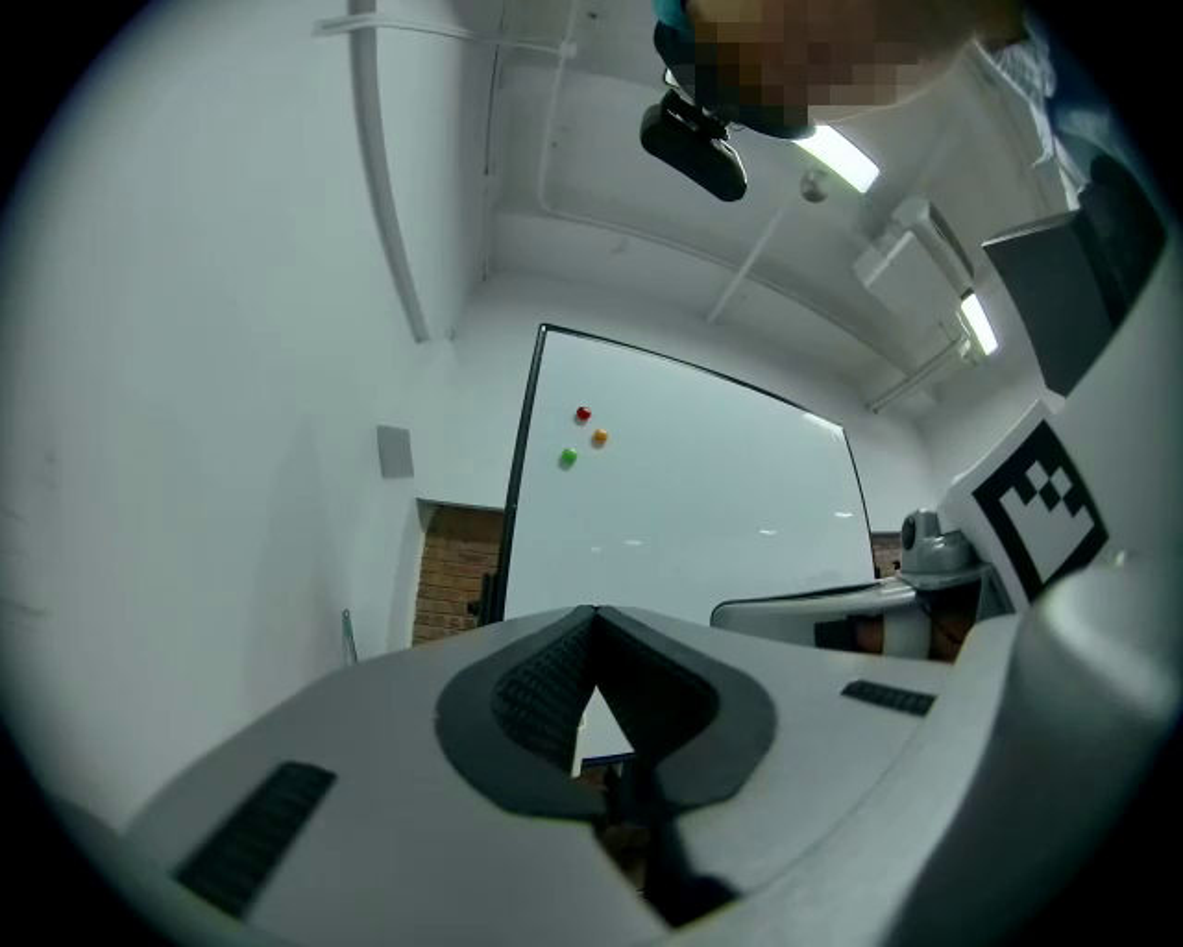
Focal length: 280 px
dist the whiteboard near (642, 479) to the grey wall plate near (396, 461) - 99 cm
